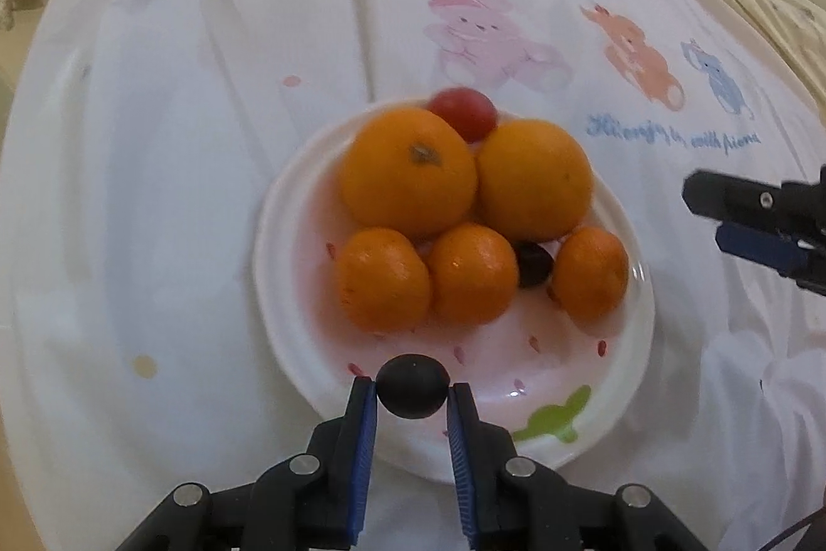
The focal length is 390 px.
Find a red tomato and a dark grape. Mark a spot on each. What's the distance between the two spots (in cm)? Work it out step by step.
Red tomato: pixel (464, 106), depth ~ 17.5 cm
Dark grape: pixel (535, 263), depth ~ 18.0 cm
Offset in the image plane ~ 8.6 cm
Depth offset = 18.0 - 17.5 = 0.5 cm
Total distance = sqrt(offset in the image plane**2 + depth offset**2) = sqrt(8.6**2 + 0.5**2) = 8.6 cm
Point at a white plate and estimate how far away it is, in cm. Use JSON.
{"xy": [608, 393], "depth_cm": 16.1}
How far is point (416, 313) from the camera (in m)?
0.153
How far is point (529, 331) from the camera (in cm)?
18.9
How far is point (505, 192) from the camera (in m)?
0.167
